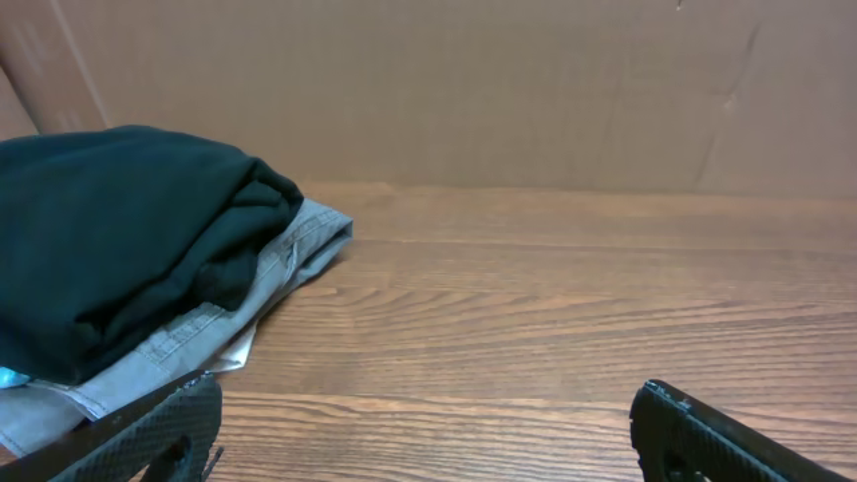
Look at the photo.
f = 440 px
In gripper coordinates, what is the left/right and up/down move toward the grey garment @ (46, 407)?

Left: 22.2 cm, then down: 12.3 cm.

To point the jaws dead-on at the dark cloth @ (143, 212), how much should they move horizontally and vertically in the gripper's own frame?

Left: 18.0 cm, then down: 3.0 cm.

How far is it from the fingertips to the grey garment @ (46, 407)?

27.6 cm.

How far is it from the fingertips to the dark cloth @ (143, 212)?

25.7 cm.

